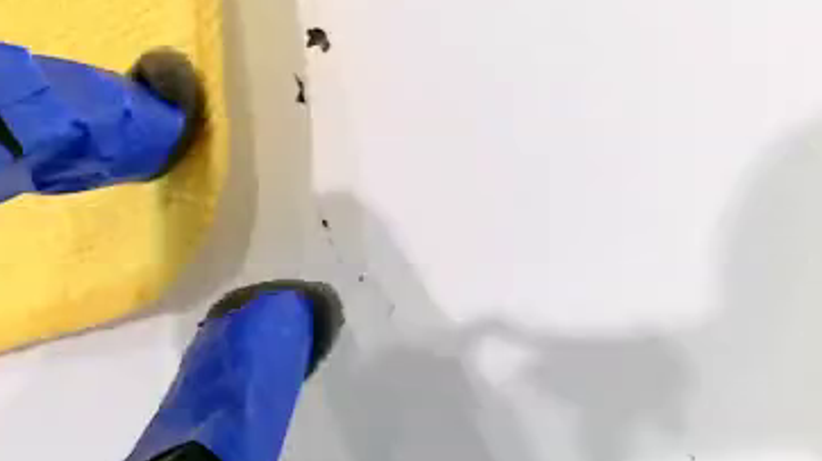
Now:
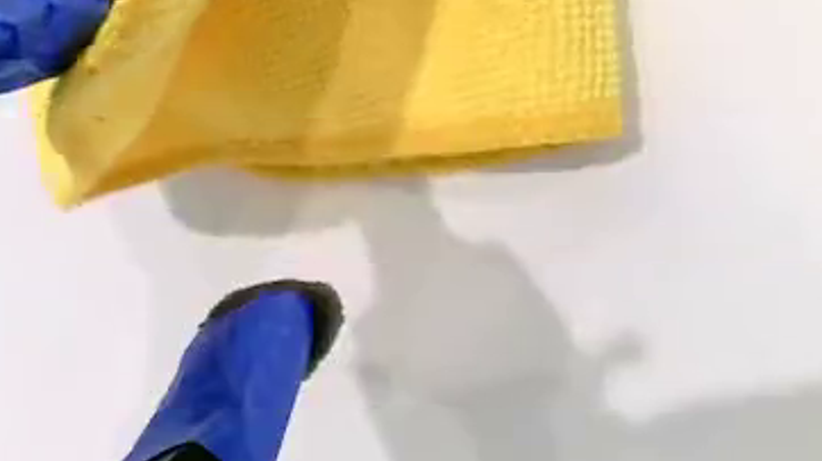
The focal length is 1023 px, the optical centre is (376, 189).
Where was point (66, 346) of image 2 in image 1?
out of view
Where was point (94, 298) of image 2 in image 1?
out of view
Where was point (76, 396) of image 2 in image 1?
out of view
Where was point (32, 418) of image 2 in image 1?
out of view
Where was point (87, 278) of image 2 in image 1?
out of view
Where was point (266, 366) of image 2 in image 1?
on the gripper
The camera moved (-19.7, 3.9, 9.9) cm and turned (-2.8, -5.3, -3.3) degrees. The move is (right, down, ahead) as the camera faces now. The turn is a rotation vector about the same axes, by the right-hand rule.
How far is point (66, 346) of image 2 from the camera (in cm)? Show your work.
Same point in image 1: out of view, so can't triangulate
Depth ≈ 19.4 cm
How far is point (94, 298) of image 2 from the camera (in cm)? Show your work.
Same point in image 1: out of view, so can't triangulate
Depth ≈ 18.9 cm
